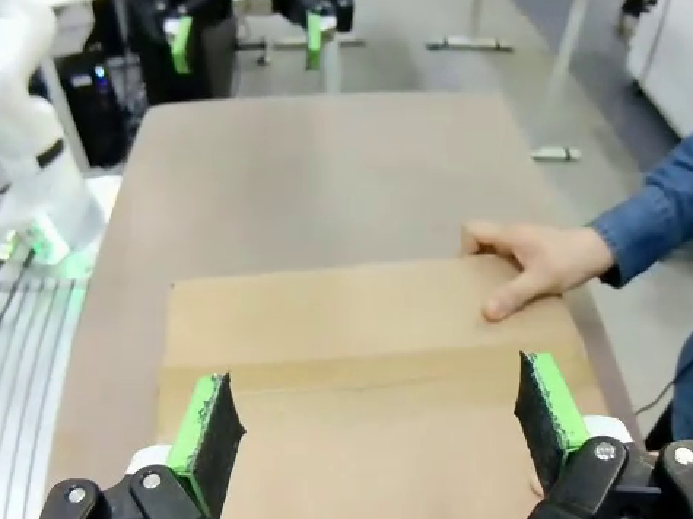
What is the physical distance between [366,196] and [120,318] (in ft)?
1.117

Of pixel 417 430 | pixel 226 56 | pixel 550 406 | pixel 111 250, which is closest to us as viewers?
pixel 550 406

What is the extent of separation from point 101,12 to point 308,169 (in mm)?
2110

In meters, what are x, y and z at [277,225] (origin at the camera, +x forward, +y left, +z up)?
(0.650, 0.084, 0.042)

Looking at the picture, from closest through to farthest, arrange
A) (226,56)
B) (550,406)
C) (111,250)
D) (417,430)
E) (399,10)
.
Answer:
1. (550,406)
2. (417,430)
3. (111,250)
4. (226,56)
5. (399,10)

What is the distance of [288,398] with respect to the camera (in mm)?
382

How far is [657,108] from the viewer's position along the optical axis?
232.0 cm

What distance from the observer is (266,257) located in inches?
24.28

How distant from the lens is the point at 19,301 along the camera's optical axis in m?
0.713

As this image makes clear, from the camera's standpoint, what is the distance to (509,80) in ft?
7.944

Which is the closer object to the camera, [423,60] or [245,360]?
[245,360]

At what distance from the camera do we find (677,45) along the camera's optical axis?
1989 millimetres

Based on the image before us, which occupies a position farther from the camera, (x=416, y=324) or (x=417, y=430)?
(x=416, y=324)

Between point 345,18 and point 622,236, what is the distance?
11.84 inches

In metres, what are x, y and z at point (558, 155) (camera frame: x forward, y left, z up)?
(2.028, -0.863, 0.426)

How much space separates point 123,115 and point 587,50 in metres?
2.519

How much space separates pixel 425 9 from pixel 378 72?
822 millimetres

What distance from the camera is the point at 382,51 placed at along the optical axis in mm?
2543

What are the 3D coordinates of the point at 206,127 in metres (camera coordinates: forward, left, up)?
(0.785, 0.217, 0.203)

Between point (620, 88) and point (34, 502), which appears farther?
point (620, 88)

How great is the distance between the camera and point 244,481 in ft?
1.114

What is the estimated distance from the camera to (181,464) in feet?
0.335

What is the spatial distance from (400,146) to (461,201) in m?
0.134
